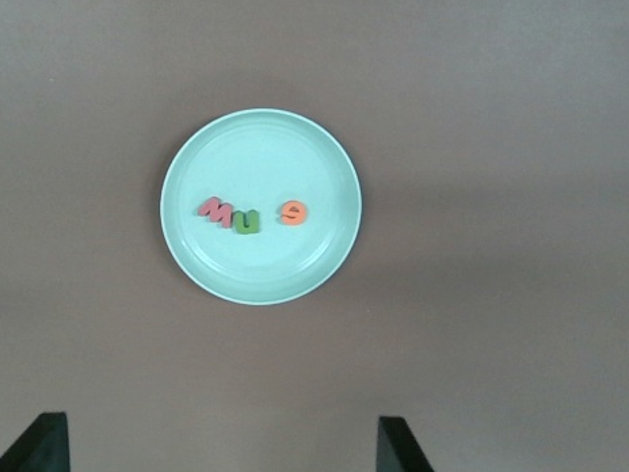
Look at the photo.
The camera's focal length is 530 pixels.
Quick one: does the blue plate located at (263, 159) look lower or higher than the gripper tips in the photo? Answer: higher
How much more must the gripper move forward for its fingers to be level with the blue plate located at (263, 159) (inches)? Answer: approximately 14.6 in
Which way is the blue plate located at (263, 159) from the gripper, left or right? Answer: right
